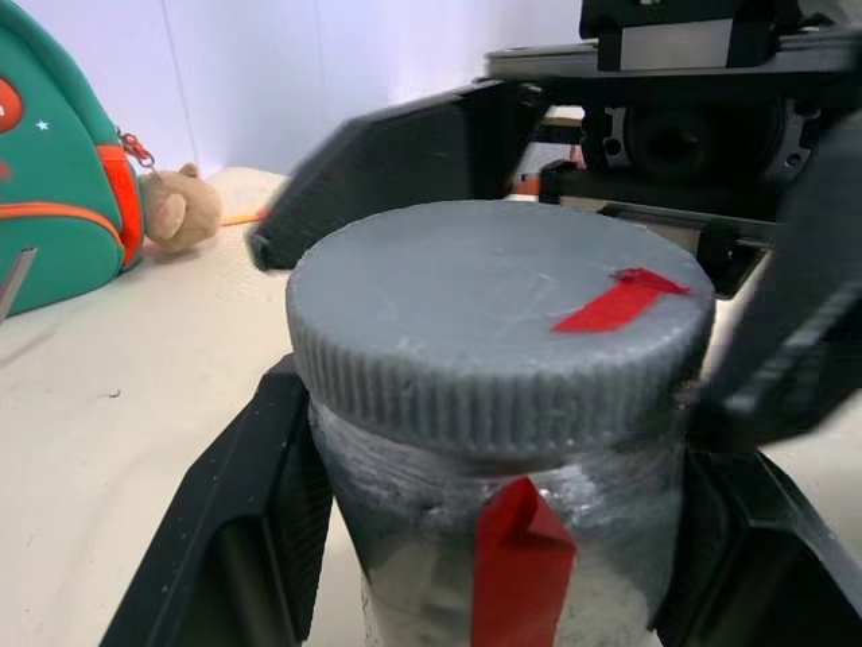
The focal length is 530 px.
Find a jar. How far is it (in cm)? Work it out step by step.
Location: (555, 310)
Edge pixels: (313, 423), (679, 423)
Apparent size = 679 − 313 = 366 px
Actual size ≈ 4.3 cm
Distance = focal length × actual size / apparent size = 530 × 4.3 / 366 = 6.2 cm
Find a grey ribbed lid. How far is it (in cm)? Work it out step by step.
Location: (423, 309)
Edge pixels: (291, 328), (709, 328)
Apparent size = 709 − 291 = 418 px
Actual size ≈ 4.6 cm
Distance = focal length × actual size / apparent size = 530 × 4.6 / 418 = 5.8 cm
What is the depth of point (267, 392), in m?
0.07
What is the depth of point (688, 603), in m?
0.07
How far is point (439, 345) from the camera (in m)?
0.05
